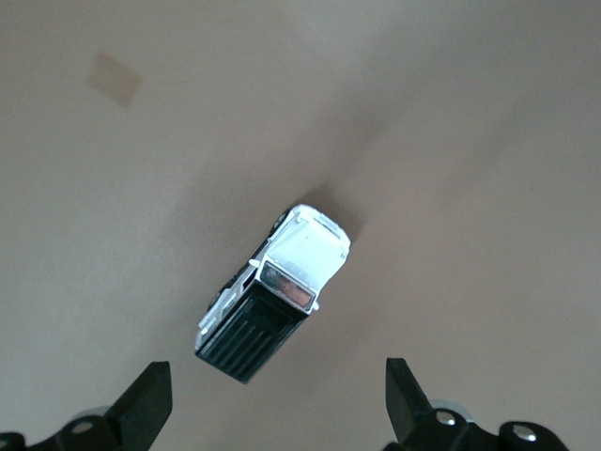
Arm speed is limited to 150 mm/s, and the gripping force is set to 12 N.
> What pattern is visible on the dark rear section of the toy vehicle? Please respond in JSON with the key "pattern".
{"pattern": "parallel ridges"}
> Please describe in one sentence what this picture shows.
A white and black toy vehicle rests on a plain beige surface, with two black gripper fingers visible at the bottom edge of the view.
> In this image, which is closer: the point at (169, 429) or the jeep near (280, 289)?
Looks like the jeep near (280, 289).
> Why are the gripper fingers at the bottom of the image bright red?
The gripper fingers are black, not bright red.
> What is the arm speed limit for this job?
The arm speed limit is 150 mm/s.
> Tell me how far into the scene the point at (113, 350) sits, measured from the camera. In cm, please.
Approximately 29.8 centimetres.
